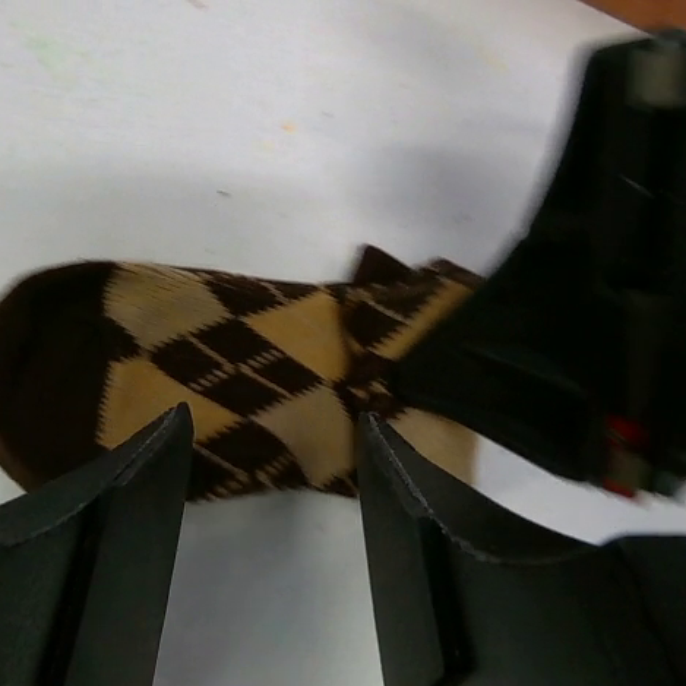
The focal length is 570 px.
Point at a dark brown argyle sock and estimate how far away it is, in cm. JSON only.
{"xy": [88, 350], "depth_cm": 17.7}
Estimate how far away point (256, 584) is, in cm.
19.5
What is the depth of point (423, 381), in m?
0.191
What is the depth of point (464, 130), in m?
0.284
